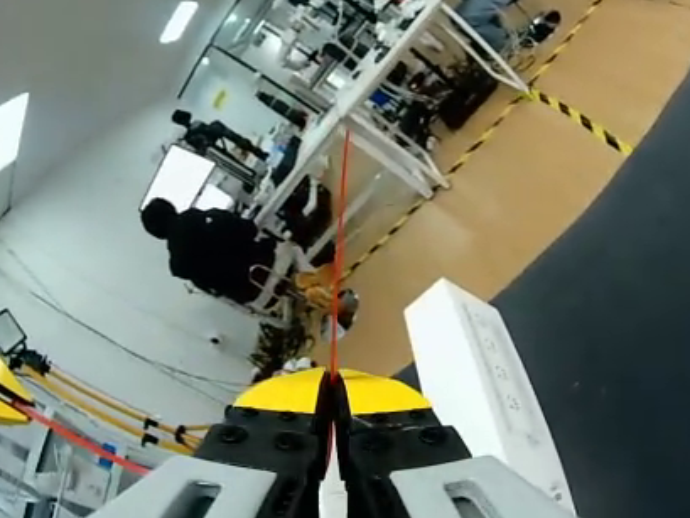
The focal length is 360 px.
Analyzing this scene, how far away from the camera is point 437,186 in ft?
6.650

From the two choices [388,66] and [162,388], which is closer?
[388,66]

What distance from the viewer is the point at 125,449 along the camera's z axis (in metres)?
1.409

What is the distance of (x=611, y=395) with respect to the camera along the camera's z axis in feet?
0.797

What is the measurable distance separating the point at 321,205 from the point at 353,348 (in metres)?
1.777

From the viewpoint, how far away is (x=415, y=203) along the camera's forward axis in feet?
7.059

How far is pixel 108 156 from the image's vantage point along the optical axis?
3377 mm

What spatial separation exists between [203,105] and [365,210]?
13.634 ft

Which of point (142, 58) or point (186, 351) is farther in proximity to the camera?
point (142, 58)

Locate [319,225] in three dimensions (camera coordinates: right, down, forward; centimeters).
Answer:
(-23.6, -31.3, 330.0)

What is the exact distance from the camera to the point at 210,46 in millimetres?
4656

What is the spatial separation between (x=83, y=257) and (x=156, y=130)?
2.650 meters

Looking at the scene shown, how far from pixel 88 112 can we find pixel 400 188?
3.299 m

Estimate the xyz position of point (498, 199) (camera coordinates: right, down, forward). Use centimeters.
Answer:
(72.9, -26.4, 155.8)

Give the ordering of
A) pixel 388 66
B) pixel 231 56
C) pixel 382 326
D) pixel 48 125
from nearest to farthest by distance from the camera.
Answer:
pixel 388 66 → pixel 382 326 → pixel 48 125 → pixel 231 56

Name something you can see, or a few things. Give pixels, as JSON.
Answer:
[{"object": "fine red strand", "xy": [338, 277]}]

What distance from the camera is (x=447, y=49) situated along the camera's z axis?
2.776 meters

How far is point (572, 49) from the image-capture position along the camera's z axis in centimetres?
139.6
